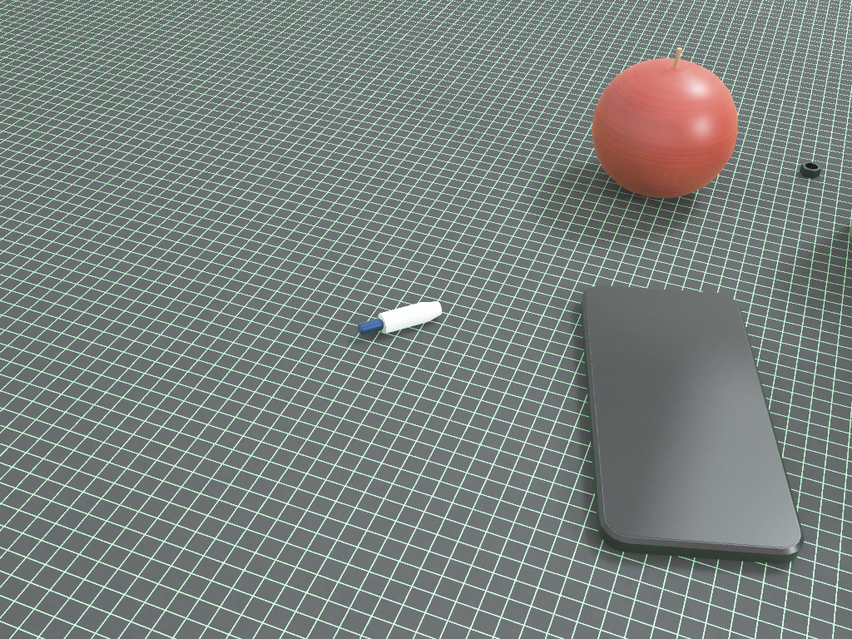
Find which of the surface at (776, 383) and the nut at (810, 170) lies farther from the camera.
the nut at (810, 170)
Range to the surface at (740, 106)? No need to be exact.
~626 mm
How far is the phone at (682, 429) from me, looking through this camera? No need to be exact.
~391 mm
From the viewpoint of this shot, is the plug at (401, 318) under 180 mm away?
no
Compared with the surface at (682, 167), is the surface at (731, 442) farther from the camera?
no
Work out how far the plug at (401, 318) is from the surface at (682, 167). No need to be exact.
~170 mm
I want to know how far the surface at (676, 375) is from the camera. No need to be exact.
~415 mm
